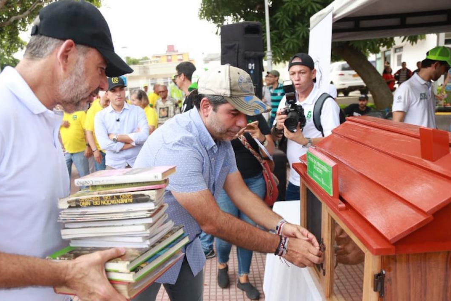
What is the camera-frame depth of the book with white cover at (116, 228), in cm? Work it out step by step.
Edges: (61, 236), (171, 221)
Actual span across the line of sight ≈ 31.4 cm
Span in pixels = sqrt((171 - 61)^2 + (236 - 221)^2) = 111 px
Focal length ≈ 370 px
Distance = focal length * actual span / span in pixels = 370 * 31.4 / 111 = 104.7 cm
